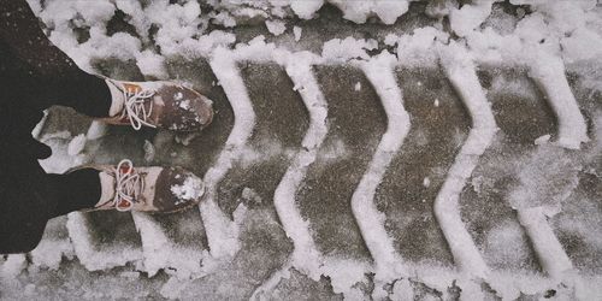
depth from camera for the boot tongue at [106, 188]
(1) 246 centimetres (2) 748 centimetres (3) 141 centimetres (4) 429 centimetres
(3)
From the camera, how far is the white shoelace at [127, 186]?
(1) 146 centimetres (2) 305 centimetres (3) 640 centimetres (4) 1342 centimetres
(1)
farther from camera: point [48, 192] or point [406, 158]?
(1) point [48, 192] (2) point [406, 158]
(2)
Range to the brown leather boot at [148, 188]?
(1) 148 centimetres (2) 274 centimetres
(1)
Less than 300 centimetres between the lens and point [313, 208]?
(1) No (2) Yes
(2)
Could you estimate how far point [500, 196] is from the camera?
(1) 149 centimetres (2) 1319 centimetres (3) 638 centimetres (4) 308 centimetres
(1)
In three-dimensional space, how far apart are point [313, 208] and point [406, 158]?
(1) 24 centimetres (2) 36 centimetres
(1)
